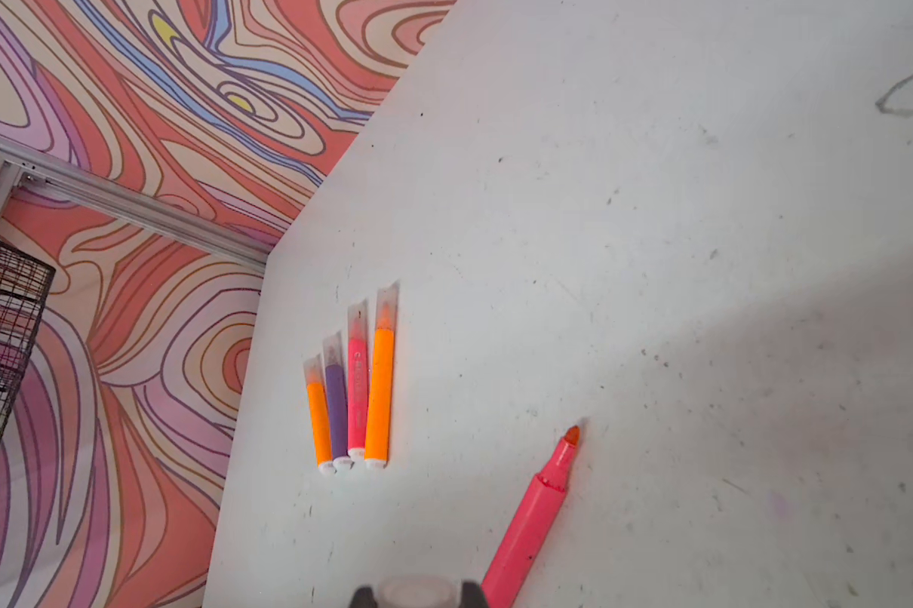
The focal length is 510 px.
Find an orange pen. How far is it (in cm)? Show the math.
Location: (387, 308)
Opposite edges: (375, 468), (386, 287)
Apparent size = sqrt((386 - 375)**2 + (468 - 287)**2) = 181 px
Real size ~ 13.5 cm
Depth = focal length * real size / apparent size = 510 * 13.5 / 181 = 38.0 cm
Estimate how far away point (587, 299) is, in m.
0.241
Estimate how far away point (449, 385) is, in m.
0.317
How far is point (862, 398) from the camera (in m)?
0.145
